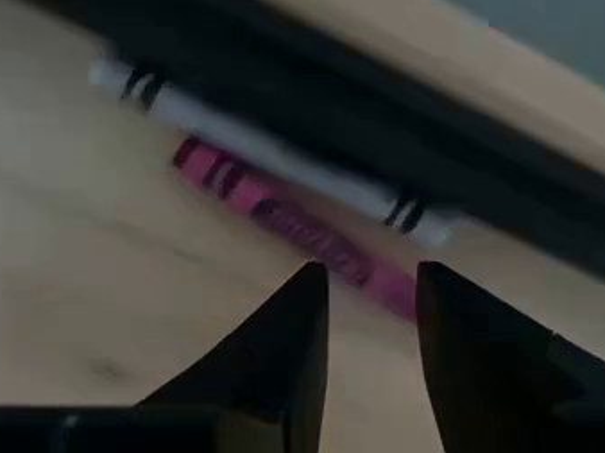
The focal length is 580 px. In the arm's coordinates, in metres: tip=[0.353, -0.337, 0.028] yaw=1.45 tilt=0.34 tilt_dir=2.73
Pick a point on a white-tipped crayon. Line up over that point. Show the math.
White-tipped crayon: at (426, 222)
Going straight down, the gripper lands at: (361, 259)
Gap right in the image ≈ 0.014 m
Gap up in the image ≈ 0.009 m
Image right, in the arm's axes = (cos(yaw), sin(yaw)) = (cos(1.45), sin(1.45)) = (0.121, 0.993)
Image up, in the arm's axes = (-sin(yaw), cos(yaw)) = (-0.993, 0.121)
Move = gap right × image right + gap up × image up = 0.014 × (0.121, 0.993) + 0.009 × (-0.993, 0.121) = (-0.007, 0.015) m
Target = tip + move = (0.353, -0.337) + (-0.007, 0.015) = (0.346, -0.322) m
Length of the move = √((-0.007)² + 0.015²) = 0.017 m
Lined up to begin with (within 0.02 m)? 0.017 < 0.02, so yes
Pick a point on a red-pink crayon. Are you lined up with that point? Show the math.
Red-pink crayon: at (247, 188)
Going straight down, the gripper lands at: (361, 259)
Gap right in the image ≈ -0.025 m
Gap up in the image ≈ 0.016 m
Image right, in the arm's axes = (cos(yaw), sin(yaw)) = (cos(1.45), sin(1.45)) = (0.121, 0.993)
Image up, in the arm's axes = (-sin(yaw), cos(yaw)) = (-0.993, 0.121)
Move = gap right × image right + gap up × image up = -0.025 × (0.121, 0.993) + 0.016 × (-0.993, 0.121) = (-0.019, -0.023) m
Target = tip + move = (0.353, -0.337) + (-0.019, -0.023) = (0.334, -0.360) m
Length of the move = √((-0.019)² + (-0.023)²) = 0.030 m
Lined up (within 0.02 m)? 0.030 ≥ 0.02, so no
